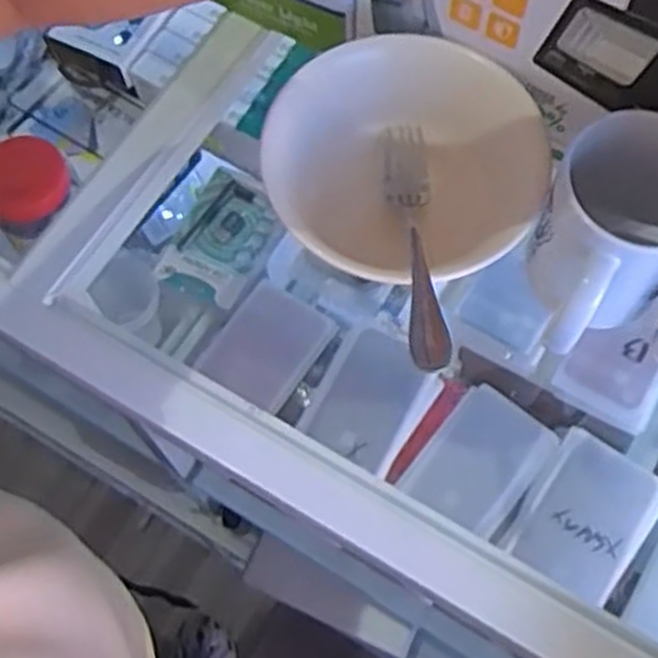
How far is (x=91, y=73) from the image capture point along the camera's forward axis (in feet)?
2.571

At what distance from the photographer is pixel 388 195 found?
0.489 m

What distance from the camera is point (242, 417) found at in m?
0.470

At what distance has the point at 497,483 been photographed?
69.4 cm

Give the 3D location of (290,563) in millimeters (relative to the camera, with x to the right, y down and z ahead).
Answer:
(-48, 297, 1074)

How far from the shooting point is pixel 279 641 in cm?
140.1

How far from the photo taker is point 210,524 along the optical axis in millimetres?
1161

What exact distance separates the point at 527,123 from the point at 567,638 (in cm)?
27.3

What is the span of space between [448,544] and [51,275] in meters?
0.273

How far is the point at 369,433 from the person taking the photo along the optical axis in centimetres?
69.7

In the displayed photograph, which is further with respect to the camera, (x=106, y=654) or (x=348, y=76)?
(x=348, y=76)

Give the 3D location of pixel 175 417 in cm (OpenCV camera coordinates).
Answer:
(-8.4, 4.8, 46.4)

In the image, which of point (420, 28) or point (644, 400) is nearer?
point (420, 28)

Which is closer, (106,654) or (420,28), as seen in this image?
(106,654)

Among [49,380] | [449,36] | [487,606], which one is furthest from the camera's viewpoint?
[49,380]

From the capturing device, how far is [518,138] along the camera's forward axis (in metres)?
0.468

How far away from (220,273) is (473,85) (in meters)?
0.340

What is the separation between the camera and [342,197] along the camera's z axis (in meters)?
0.485

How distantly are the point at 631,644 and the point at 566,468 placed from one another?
28.8cm

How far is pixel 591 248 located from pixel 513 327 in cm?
33.1

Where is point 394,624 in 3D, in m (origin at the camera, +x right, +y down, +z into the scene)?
(0.080, 0.359, 1.028)

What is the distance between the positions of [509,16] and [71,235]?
0.919 ft

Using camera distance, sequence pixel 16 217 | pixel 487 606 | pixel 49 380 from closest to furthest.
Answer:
pixel 487 606 < pixel 16 217 < pixel 49 380
